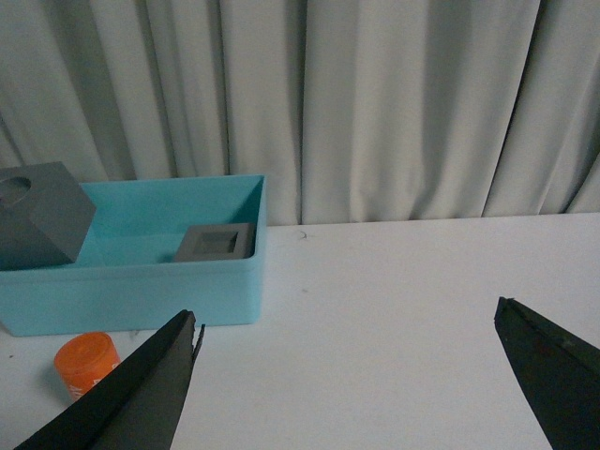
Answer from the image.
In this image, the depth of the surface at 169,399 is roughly 0.08 meters.
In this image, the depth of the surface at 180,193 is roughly 0.59 meters.
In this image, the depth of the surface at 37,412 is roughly 0.36 meters.
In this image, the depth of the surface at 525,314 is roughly 0.09 meters.
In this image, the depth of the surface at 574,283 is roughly 0.50 meters.
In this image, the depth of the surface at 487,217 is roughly 0.66 meters.
